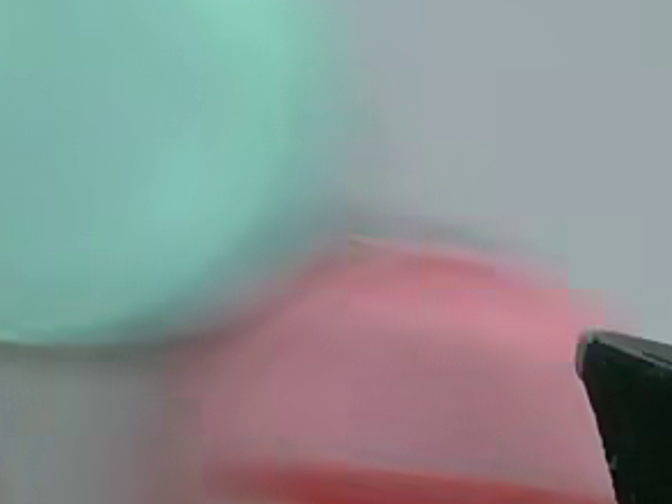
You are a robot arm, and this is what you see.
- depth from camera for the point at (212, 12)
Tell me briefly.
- The z-distance from the camera to the point at (212, 12) is 290 mm.
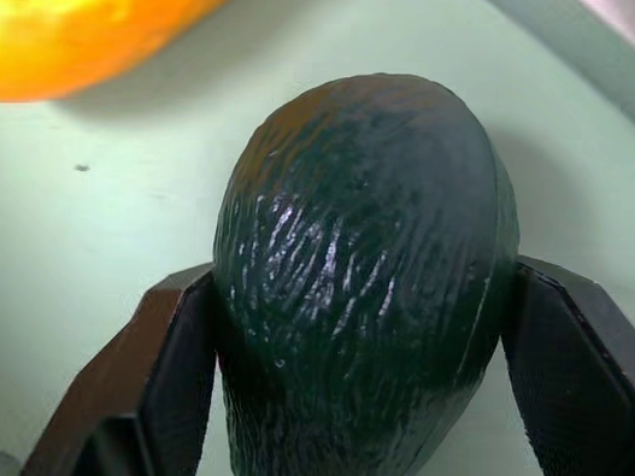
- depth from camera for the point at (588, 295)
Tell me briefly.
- The z-distance from the camera to the point at (588, 295) is 73 mm.
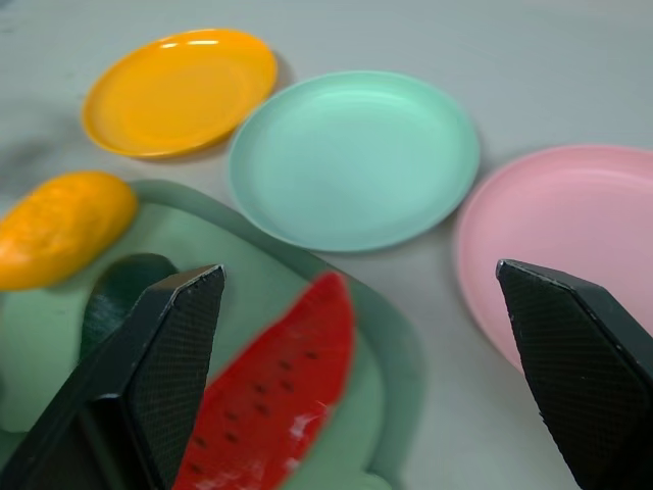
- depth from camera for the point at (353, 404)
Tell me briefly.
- The z-distance from the camera to the point at (353, 404) is 222 mm.
